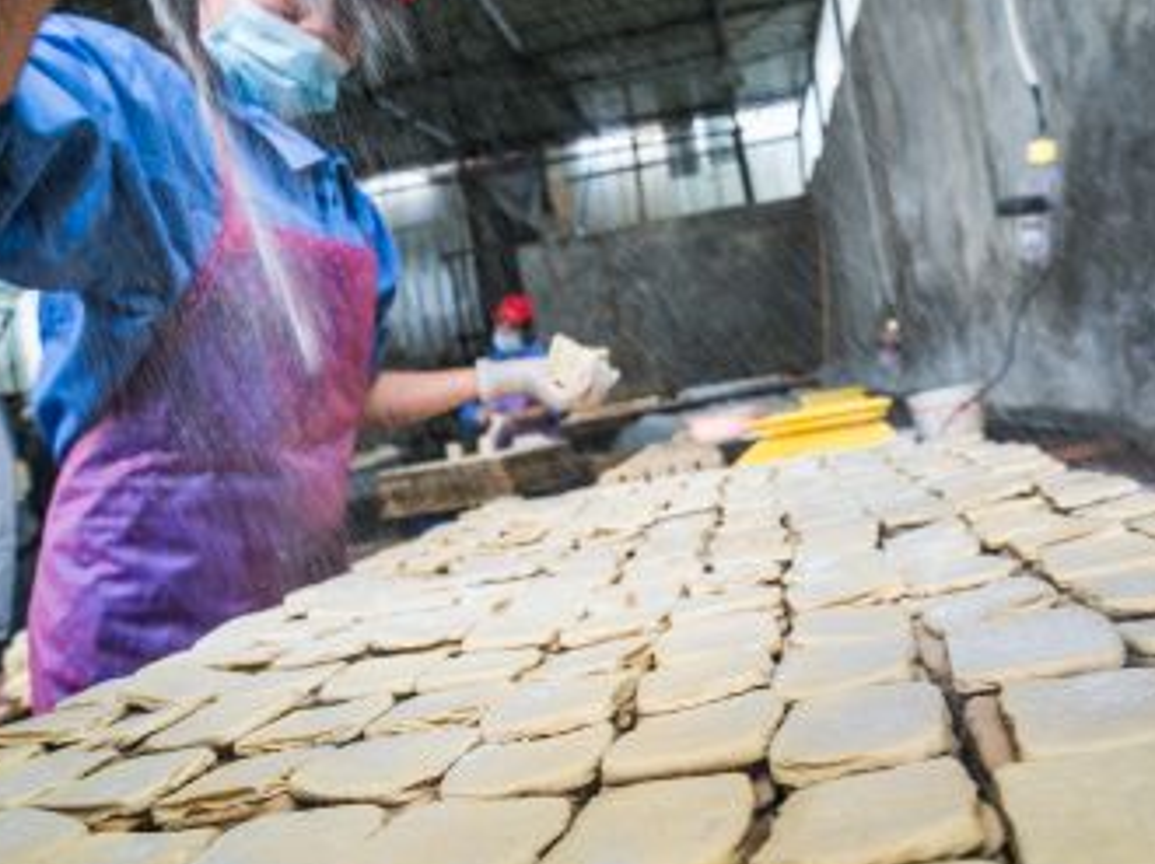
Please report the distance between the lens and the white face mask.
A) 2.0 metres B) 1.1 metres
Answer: B
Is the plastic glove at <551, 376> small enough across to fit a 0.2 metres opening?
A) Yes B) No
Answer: A
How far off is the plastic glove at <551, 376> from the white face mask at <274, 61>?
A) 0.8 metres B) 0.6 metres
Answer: B
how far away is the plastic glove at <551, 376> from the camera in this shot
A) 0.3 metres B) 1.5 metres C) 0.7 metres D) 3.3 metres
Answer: B
